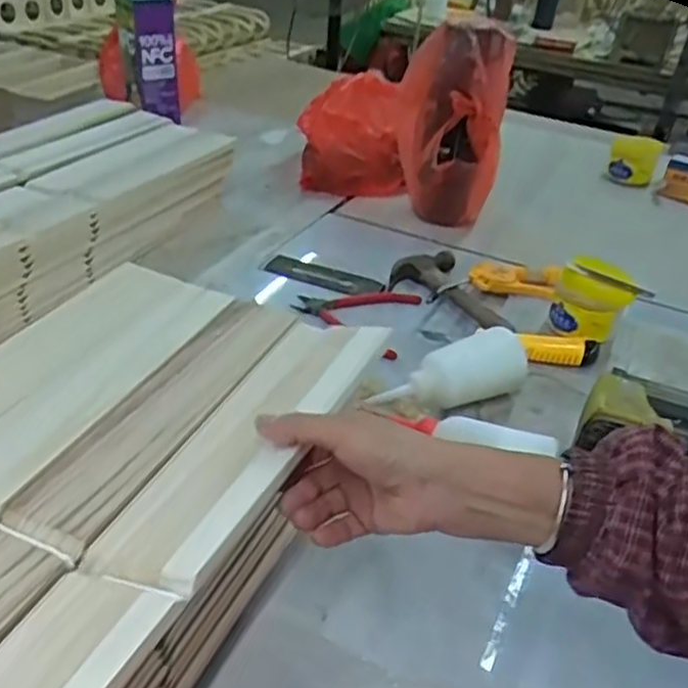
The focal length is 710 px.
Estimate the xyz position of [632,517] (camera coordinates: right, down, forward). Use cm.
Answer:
(14.5, 8.7, 35.6)

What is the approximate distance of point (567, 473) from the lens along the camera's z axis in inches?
15.27

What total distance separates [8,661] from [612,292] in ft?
2.087

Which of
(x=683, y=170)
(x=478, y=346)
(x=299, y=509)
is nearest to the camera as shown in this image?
(x=299, y=509)

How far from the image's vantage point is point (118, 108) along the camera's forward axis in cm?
109.2

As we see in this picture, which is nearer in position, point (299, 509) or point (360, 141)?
point (299, 509)

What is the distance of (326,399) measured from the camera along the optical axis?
20.94 inches

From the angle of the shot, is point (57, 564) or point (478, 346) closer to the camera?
point (57, 564)

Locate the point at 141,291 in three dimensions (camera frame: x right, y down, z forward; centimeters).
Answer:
(-17.1, -4.4, 59.9)

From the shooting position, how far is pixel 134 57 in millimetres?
1089

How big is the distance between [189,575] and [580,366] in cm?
51.2

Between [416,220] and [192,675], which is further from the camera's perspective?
[416,220]

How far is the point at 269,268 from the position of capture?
887mm

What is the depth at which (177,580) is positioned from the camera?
0.353m

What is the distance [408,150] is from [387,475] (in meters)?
0.733

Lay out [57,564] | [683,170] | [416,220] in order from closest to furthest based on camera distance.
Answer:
[57,564] → [416,220] → [683,170]

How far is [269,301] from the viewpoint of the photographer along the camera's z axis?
836 mm

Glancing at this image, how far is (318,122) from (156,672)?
82.8 cm

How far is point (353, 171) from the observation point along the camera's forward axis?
3.494 feet

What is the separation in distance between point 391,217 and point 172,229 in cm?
30.3

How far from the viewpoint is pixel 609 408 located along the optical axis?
0.578m

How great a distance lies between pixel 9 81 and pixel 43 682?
5.229 ft

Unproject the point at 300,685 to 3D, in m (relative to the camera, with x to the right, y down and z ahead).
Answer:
(-0.027, 0.211, 0.431)
